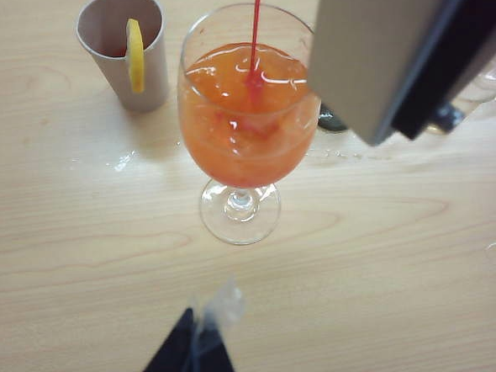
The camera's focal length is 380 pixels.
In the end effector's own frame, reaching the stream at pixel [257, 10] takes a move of 19 mm to the right, 57 mm up and 137 mm forward.
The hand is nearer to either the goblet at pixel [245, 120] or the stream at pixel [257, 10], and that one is the goblet.
